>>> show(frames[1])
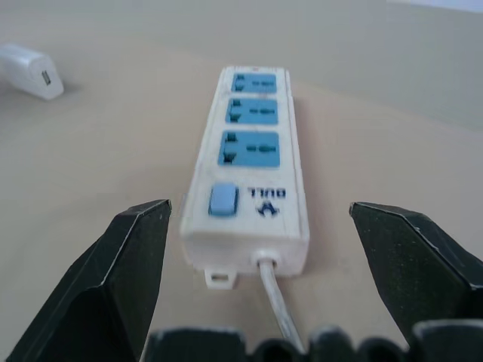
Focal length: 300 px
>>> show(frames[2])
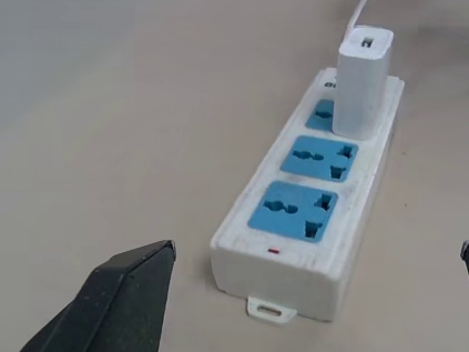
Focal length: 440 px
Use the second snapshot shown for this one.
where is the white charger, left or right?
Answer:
right
